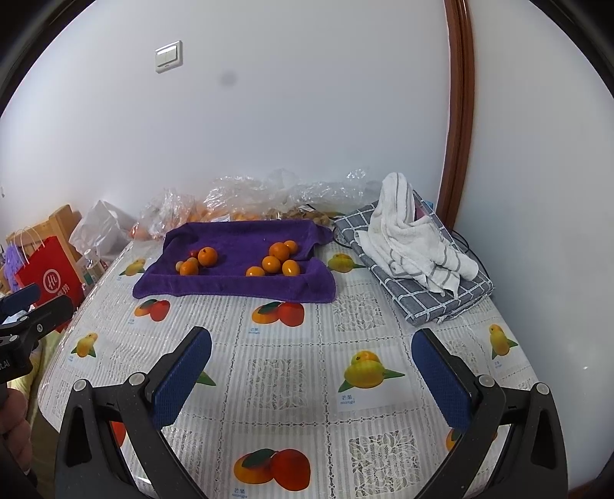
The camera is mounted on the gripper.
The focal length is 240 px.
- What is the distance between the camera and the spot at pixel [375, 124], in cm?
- About 53.2 cm
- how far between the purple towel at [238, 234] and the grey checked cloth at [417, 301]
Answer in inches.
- About 16.7 in
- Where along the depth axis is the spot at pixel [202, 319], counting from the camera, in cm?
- About 35.4 cm
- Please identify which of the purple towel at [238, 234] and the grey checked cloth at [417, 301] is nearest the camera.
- The grey checked cloth
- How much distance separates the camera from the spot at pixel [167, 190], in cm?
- About 55.3 cm
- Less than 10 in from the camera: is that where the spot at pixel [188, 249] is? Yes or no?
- No
